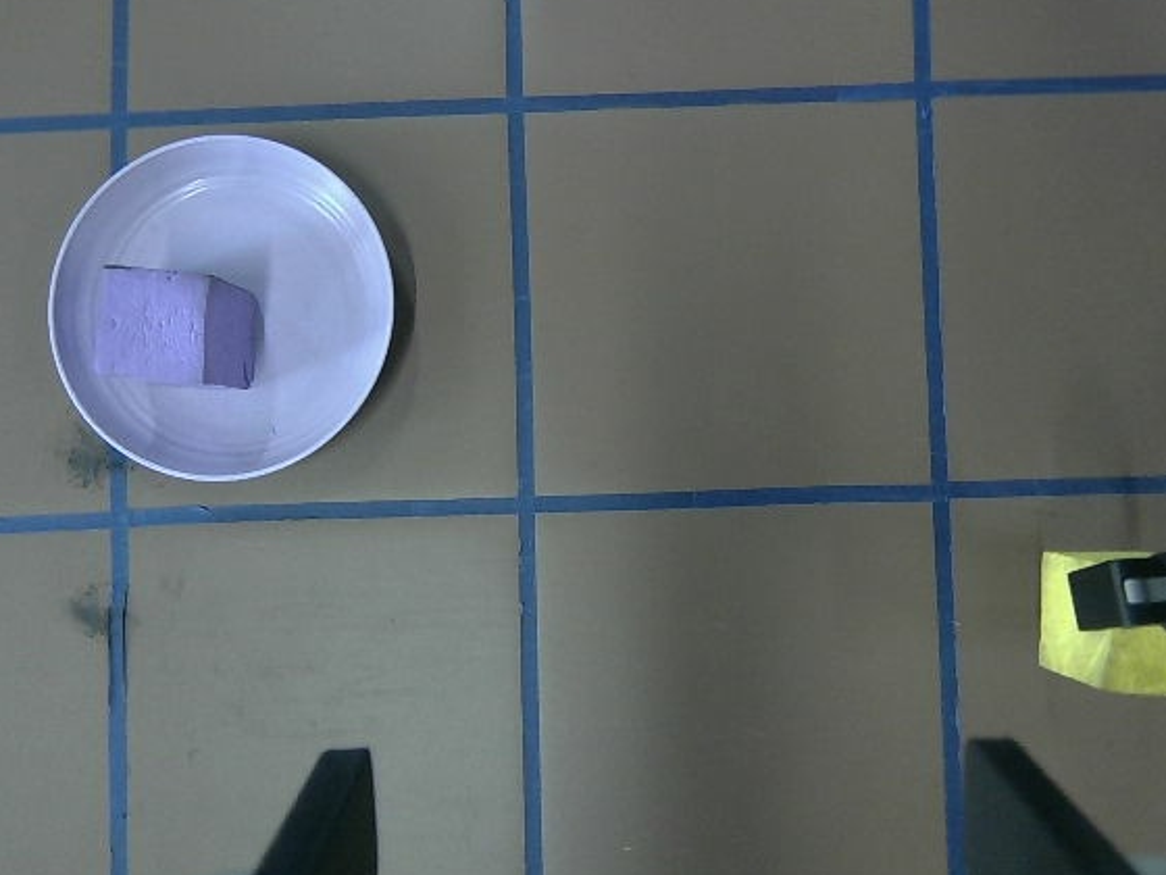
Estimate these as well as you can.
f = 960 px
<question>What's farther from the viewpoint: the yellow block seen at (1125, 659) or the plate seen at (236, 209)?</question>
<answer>The plate lies farther out.</answer>
